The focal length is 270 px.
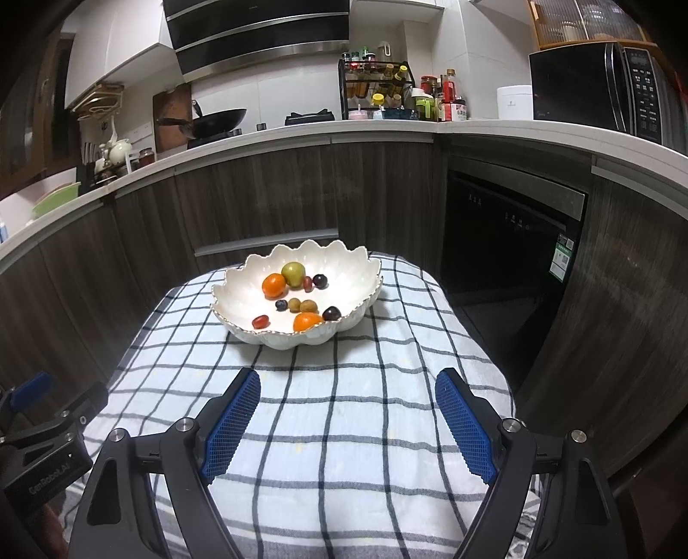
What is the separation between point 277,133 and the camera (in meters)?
0.703

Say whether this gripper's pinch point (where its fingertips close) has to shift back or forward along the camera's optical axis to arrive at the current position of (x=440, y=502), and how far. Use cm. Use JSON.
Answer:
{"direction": "forward", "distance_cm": 3.3}

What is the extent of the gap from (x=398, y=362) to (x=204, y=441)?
11.38 inches

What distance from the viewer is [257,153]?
753 millimetres

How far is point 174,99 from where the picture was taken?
2.992ft

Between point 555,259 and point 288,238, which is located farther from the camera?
point 288,238

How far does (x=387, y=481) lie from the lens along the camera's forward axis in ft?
0.650

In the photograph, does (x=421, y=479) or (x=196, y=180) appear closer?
(x=421, y=479)

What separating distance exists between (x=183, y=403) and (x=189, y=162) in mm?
829

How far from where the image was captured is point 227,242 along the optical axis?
0.915 meters

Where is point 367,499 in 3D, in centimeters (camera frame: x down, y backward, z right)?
(18.0, -18.5, 1.8)

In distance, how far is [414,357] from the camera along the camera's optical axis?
326 millimetres

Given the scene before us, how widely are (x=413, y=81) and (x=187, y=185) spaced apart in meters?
1.071

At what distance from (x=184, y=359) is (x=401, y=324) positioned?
343 millimetres

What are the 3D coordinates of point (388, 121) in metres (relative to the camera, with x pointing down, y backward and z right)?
(-0.560, -0.711, 0.129)

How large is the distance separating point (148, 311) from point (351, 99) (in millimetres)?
1450

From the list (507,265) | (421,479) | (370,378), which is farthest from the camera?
(507,265)

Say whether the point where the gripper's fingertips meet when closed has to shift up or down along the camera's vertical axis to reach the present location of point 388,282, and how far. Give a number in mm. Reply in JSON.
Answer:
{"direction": "up", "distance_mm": 63}

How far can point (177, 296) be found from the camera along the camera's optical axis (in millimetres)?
509

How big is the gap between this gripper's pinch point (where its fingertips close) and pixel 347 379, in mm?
198

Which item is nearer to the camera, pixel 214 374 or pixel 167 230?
pixel 214 374

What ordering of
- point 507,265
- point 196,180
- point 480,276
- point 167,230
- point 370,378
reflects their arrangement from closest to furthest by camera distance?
point 370,378 < point 507,265 < point 480,276 < point 196,180 < point 167,230

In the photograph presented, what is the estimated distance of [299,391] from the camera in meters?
0.305

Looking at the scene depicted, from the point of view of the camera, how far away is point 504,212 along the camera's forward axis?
53.9 centimetres

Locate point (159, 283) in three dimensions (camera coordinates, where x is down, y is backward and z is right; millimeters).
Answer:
(-60, -964, -835)

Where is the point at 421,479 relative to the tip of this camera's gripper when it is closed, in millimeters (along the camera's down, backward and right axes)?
(127, -62, 65)

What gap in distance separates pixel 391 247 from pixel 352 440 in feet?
2.743
